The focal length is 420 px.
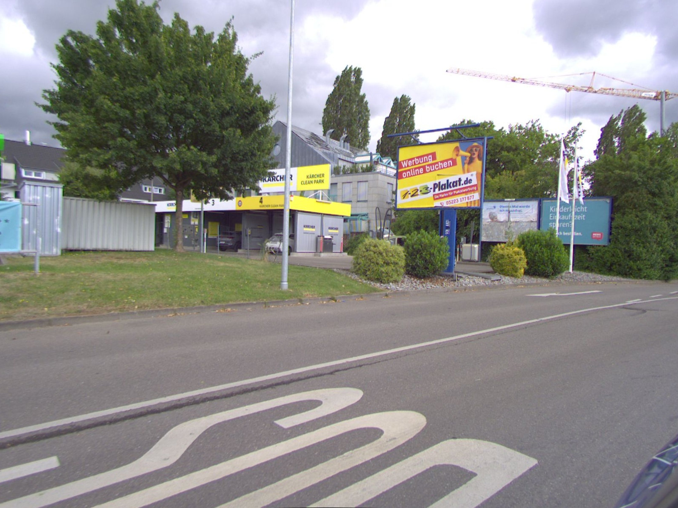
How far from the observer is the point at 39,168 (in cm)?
5361

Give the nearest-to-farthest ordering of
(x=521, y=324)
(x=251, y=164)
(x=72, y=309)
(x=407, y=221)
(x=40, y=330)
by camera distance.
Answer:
(x=40, y=330) < (x=72, y=309) < (x=521, y=324) < (x=251, y=164) < (x=407, y=221)

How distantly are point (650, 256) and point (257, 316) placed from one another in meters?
24.0

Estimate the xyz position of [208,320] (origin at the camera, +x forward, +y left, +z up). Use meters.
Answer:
(7.62, 2.38, -1.16)

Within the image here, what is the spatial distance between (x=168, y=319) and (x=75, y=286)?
2.24 m

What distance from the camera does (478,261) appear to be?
85.3 feet

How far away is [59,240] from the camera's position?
47.9 ft

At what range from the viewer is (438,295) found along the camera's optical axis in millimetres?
12754

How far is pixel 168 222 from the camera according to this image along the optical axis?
33.5 meters

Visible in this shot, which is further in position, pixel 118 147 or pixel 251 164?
pixel 251 164

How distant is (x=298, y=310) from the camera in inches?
352

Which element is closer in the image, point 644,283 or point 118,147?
point 118,147

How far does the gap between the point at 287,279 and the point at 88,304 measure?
492 cm

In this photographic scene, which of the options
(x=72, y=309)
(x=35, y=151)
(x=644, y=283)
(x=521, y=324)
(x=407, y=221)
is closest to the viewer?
(x=72, y=309)

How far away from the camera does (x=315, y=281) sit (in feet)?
38.9

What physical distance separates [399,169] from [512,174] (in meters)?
34.9

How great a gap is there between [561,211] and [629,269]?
6100mm

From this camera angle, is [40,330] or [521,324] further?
[521,324]

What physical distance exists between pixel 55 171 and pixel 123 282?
14.6 meters

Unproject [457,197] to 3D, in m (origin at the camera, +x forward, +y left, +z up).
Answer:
(16.76, -4.70, 2.14)

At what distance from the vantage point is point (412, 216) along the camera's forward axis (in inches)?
1277

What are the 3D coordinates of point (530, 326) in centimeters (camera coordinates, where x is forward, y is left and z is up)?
(857, -385, -140)

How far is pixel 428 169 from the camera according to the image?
1740cm
